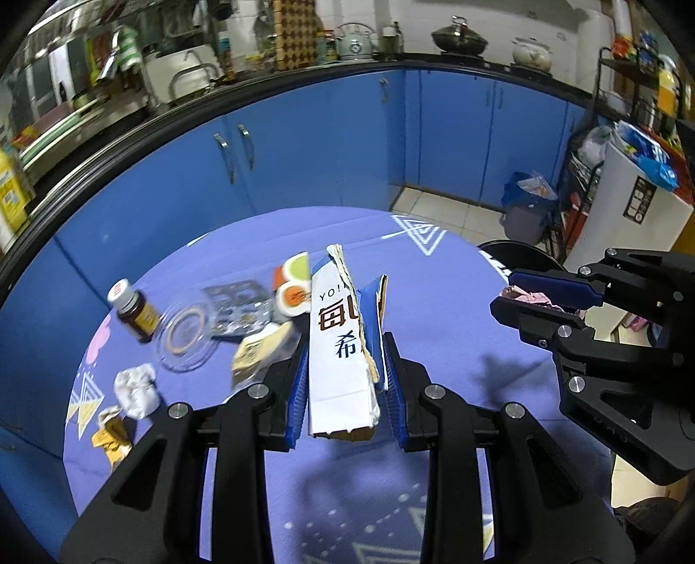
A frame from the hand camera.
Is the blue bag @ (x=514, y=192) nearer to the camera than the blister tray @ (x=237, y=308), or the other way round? The blister tray, by the look of it.
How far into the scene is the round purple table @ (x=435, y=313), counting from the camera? I'd say 24.1 cm.
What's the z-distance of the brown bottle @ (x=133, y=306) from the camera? About 21.5 cm from the camera.
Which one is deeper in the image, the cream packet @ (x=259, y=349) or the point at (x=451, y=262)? The point at (x=451, y=262).
